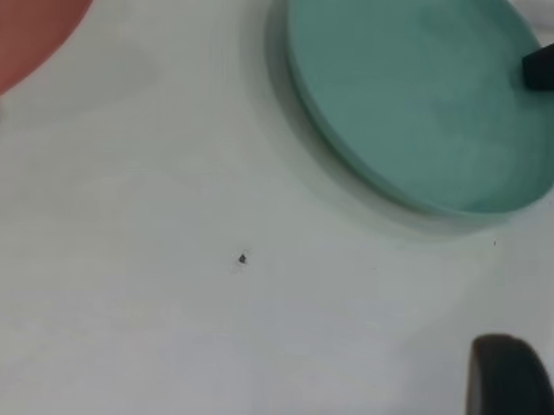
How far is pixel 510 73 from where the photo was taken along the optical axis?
2.010 ft

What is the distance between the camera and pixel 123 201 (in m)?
0.445

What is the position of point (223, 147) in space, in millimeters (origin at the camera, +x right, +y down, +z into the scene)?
(-27, -30, 485)

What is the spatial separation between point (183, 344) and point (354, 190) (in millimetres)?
138

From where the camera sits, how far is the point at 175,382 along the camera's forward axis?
0.419 metres

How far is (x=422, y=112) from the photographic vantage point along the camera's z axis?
0.560m

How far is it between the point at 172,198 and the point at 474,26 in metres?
0.263

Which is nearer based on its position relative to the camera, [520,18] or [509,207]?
[509,207]

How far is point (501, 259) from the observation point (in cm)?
54.3

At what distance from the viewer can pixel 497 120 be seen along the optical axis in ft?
1.930

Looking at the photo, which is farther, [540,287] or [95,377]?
[540,287]

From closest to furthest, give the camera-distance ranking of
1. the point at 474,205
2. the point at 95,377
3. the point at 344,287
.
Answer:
the point at 95,377
the point at 344,287
the point at 474,205

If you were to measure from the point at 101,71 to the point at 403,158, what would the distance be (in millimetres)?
173

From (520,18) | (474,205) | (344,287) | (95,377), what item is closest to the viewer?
(95,377)

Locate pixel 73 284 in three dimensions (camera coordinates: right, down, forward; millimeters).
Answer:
(-86, 33, 416)

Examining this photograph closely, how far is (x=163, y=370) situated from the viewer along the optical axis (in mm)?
418

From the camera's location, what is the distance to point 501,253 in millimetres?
546

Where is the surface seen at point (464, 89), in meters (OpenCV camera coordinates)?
(0.115, -0.073, 0.587)

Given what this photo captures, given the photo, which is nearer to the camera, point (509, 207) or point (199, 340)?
point (199, 340)

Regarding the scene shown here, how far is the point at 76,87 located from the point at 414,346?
209 mm

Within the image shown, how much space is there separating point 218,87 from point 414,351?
0.551 ft

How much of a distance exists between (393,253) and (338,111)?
0.279 ft

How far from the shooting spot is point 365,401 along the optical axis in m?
0.459
